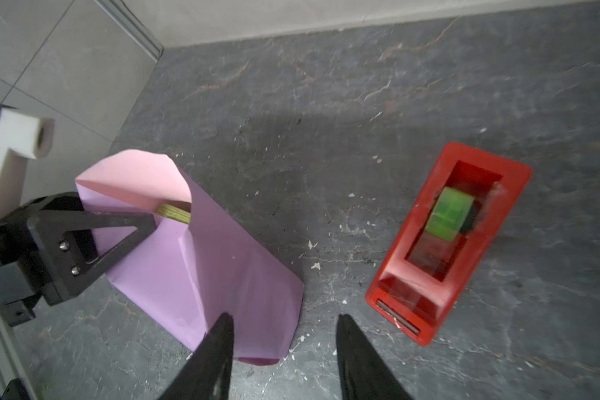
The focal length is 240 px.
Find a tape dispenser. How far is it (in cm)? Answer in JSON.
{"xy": [399, 270], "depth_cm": 19.8}
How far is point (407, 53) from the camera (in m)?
0.327
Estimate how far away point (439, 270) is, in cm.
18.2
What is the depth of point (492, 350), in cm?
19.5
